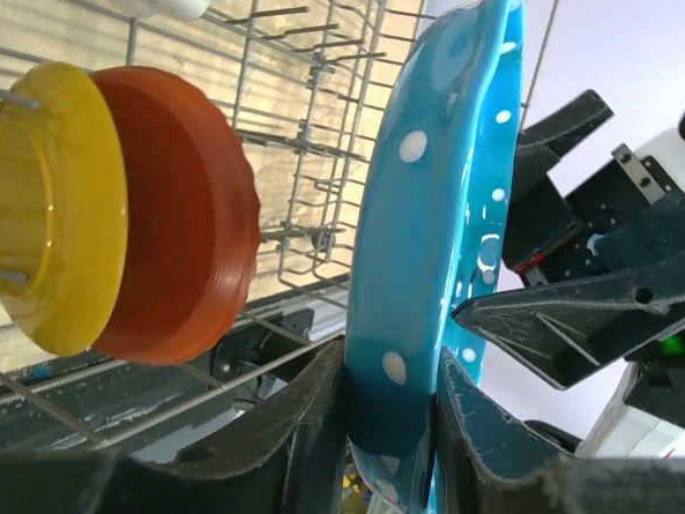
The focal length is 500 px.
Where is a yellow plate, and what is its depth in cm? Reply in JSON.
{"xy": [54, 190], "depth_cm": 22.3}
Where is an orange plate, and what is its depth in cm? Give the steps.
Position in the image: (194, 228)
Endpoints: (174, 76), (177, 362)
Span in the image = √((177 - 174)² + (362 - 76)²) = 286 px
Physical span ≈ 15.6 cm
Distance from the camera = focal length × physical span / span in the image = 500 × 15.6 / 286 = 27.3 cm
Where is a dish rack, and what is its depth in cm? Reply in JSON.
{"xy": [292, 57], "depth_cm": 52.2}
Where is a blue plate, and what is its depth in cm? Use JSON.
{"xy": [436, 201], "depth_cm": 11.3}
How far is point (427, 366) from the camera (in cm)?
11.6
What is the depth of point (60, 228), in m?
0.224
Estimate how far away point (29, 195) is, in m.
0.232
